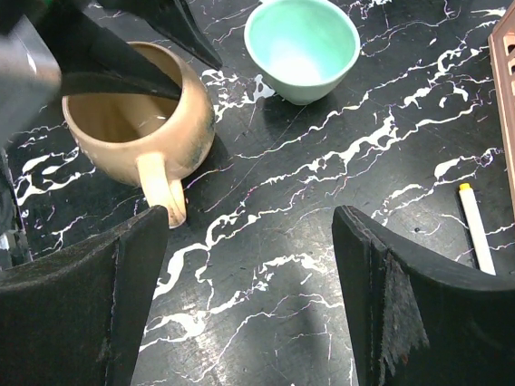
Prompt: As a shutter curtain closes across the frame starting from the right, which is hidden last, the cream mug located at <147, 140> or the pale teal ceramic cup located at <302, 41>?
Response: the cream mug

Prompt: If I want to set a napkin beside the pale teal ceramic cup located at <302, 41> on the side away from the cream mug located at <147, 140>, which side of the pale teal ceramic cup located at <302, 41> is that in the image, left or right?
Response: right

